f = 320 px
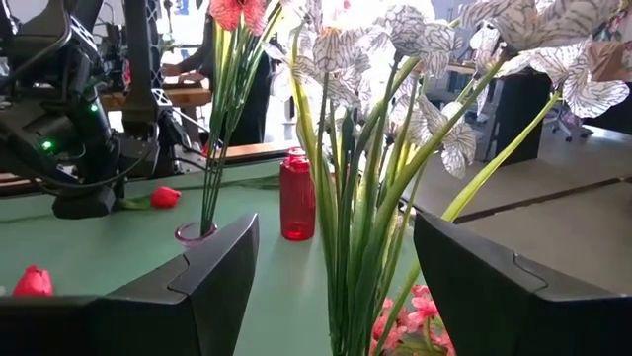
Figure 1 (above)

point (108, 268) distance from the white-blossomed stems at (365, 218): 40.8 cm
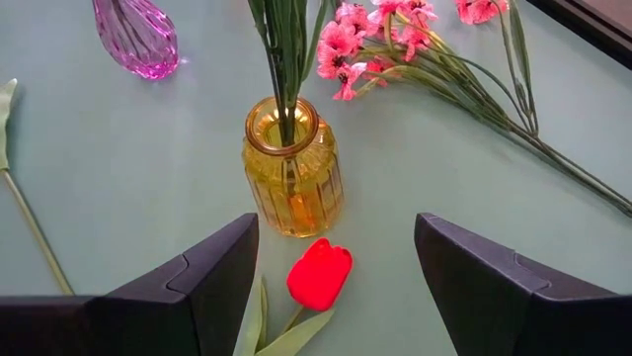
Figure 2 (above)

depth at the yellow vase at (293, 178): 17.6 cm
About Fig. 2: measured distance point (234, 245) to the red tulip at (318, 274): 14.8 cm
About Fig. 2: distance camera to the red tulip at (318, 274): 21.8 cm
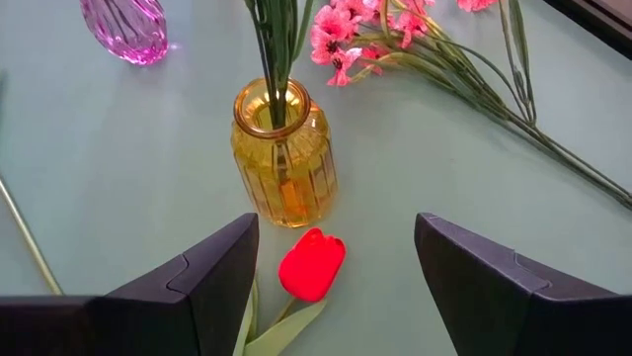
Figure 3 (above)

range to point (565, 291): 5.8 cm
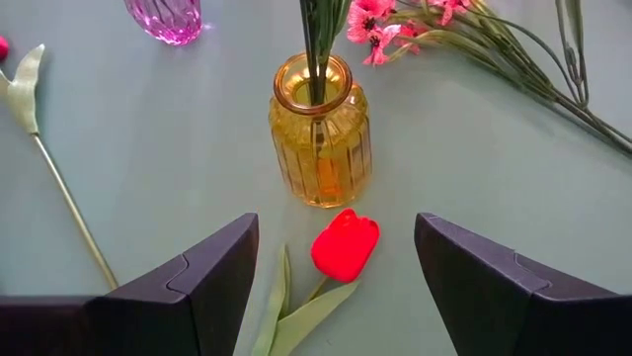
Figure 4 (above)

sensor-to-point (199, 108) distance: 28.2 cm
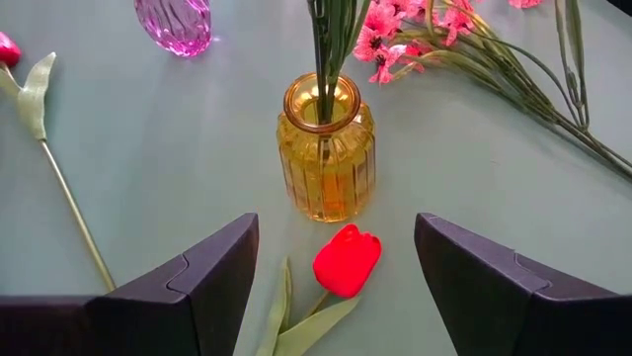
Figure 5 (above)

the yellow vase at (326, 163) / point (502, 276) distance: 11.4 cm
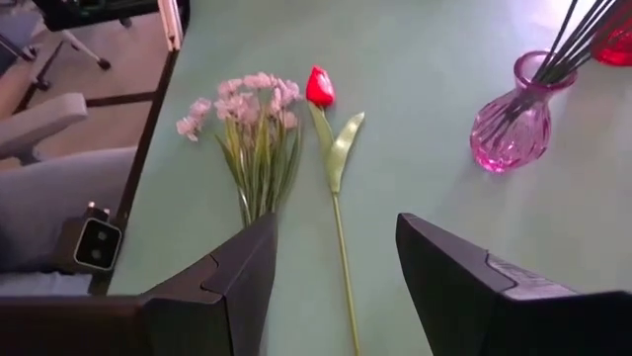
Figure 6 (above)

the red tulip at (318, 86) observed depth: 36.5 cm
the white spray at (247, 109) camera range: 35.2 cm
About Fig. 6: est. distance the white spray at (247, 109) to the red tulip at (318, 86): 8.4 cm
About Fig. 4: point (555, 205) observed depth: 22.6 cm
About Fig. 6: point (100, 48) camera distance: 213.7 cm
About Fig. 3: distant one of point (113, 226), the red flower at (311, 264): point (113, 226)
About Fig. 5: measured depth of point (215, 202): 25.7 cm
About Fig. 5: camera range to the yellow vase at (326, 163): 17.1 cm
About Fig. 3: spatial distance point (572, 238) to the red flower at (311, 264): 19.3 cm
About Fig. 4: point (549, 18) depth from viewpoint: 27.9 cm
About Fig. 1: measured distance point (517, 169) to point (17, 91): 365.0 cm
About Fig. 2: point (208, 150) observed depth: 28.2 cm
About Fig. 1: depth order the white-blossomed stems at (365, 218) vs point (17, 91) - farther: point (17, 91)
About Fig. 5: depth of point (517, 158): 24.9 cm
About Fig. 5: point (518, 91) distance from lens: 26.6 cm
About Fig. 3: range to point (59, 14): 33.2 cm
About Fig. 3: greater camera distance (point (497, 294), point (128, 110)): point (128, 110)
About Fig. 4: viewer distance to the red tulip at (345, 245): 21.2 cm
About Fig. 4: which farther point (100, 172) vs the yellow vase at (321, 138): point (100, 172)
